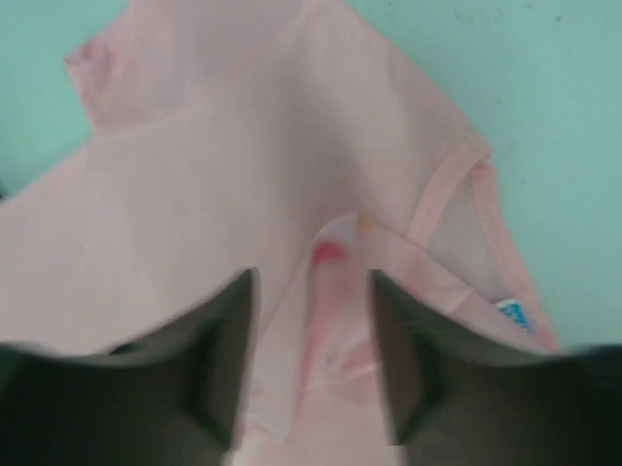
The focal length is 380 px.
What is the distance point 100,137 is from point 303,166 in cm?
15.3

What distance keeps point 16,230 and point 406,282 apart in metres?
0.285

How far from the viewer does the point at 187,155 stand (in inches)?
9.97

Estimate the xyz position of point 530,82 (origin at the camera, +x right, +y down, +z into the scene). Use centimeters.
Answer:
(11.3, -8.1, 19.8)

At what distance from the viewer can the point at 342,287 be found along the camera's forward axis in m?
0.230

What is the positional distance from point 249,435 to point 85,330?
0.148m

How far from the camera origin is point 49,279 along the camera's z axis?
29.1 centimetres

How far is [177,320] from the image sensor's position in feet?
0.310

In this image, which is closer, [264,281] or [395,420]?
[395,420]

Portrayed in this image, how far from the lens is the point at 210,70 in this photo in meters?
0.245

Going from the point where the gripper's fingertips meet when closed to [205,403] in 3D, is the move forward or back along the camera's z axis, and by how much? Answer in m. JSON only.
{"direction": "back", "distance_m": 0.072}

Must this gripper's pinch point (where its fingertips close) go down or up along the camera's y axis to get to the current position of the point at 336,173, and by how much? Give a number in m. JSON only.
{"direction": "up", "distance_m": 0.054}

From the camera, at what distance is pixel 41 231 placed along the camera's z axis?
0.930 feet

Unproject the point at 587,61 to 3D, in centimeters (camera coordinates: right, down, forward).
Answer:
(13.9, -8.9, 19.1)

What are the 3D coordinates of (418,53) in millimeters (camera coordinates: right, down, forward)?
(58, -102, 212)

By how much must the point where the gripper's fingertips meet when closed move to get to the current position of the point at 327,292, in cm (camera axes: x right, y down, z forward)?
(0.8, 1.8, 8.3)

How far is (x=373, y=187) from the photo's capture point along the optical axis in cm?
22.2

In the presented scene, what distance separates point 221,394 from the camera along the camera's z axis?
0.090m

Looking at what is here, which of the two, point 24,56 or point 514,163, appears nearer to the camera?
point 514,163

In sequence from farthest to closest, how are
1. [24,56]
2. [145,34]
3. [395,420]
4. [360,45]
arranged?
1. [24,56]
2. [145,34]
3. [360,45]
4. [395,420]

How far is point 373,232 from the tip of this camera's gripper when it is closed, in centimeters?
8.4

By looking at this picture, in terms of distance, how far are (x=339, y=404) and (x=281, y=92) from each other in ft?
0.644

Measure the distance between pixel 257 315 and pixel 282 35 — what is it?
0.176 meters

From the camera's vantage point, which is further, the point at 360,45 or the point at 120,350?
the point at 360,45

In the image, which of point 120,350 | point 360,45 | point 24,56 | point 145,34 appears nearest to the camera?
point 120,350

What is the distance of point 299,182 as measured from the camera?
9.19 inches

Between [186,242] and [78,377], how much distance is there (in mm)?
224
